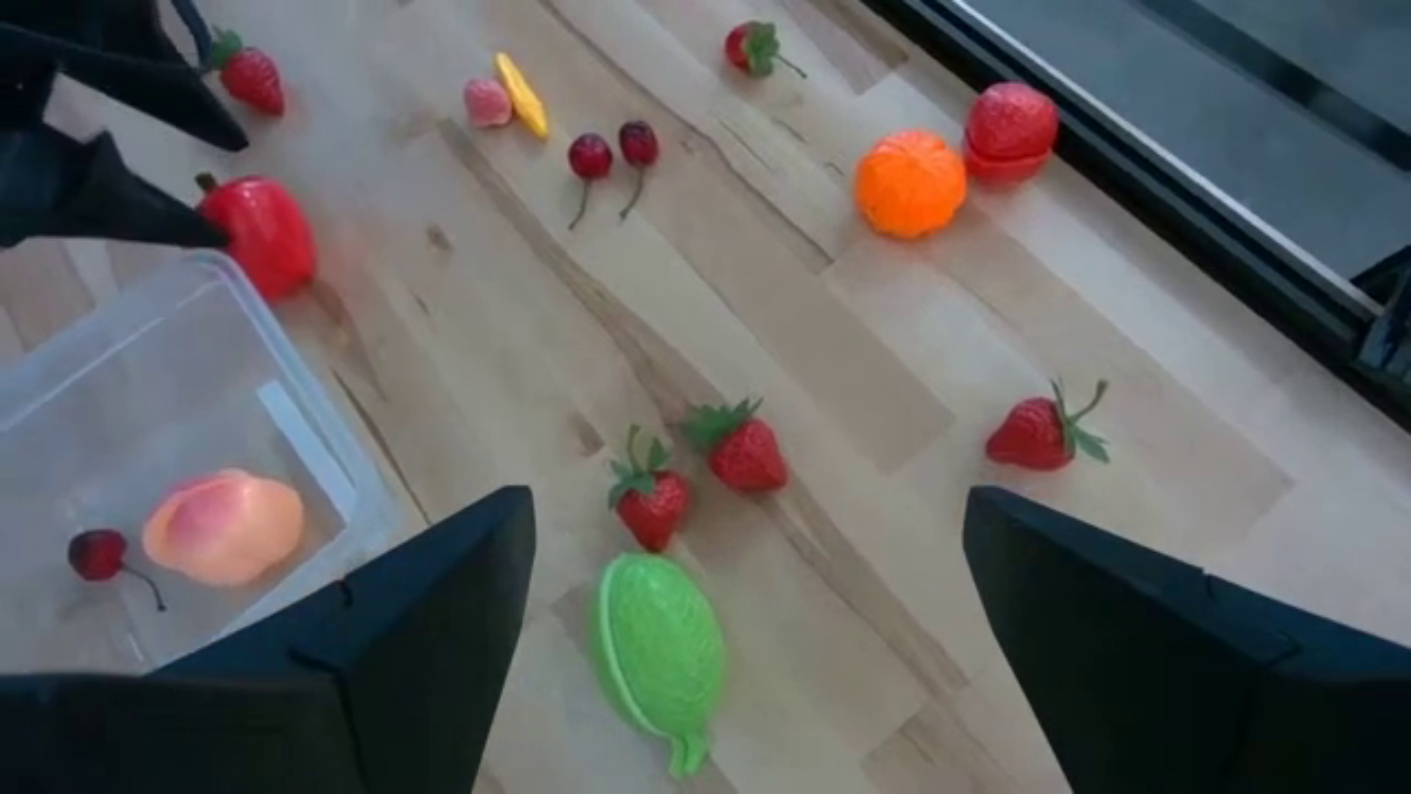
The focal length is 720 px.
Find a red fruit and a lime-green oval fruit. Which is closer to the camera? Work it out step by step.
Red fruit: pixel (1037, 442), depth ~ 29.7 cm
Lime-green oval fruit: pixel (658, 640), depth ~ 26.7 cm
Depths: 26.7 < 29.7
Closer to the camera: lime-green oval fruit
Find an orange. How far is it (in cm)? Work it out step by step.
Location: (909, 188)
Endpoints: (856, 184), (964, 184)
Span in the image = 964 - 856 = 108 px
Real span ~ 5.0 cm
Depth = focal length * real span / span in the image = 720 * 5.0 / 108 = 33.3 cm
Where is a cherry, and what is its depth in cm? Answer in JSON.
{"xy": [100, 543], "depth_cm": 33.1}
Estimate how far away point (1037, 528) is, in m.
0.090
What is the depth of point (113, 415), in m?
0.368
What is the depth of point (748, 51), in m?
0.392
